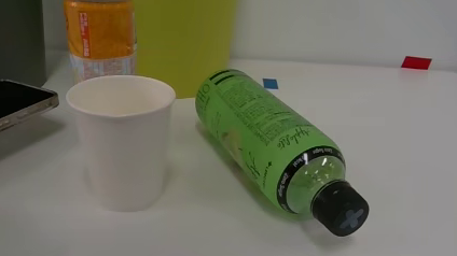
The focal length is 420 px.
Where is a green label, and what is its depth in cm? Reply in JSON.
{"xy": [269, 141], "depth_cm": 30.2}
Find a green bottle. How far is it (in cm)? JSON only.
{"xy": [294, 166], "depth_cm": 28.4}
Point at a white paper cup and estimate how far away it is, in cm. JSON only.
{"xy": [124, 134], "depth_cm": 26.6}
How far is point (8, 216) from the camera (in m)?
0.298
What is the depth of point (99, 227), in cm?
29.5
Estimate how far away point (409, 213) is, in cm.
33.4
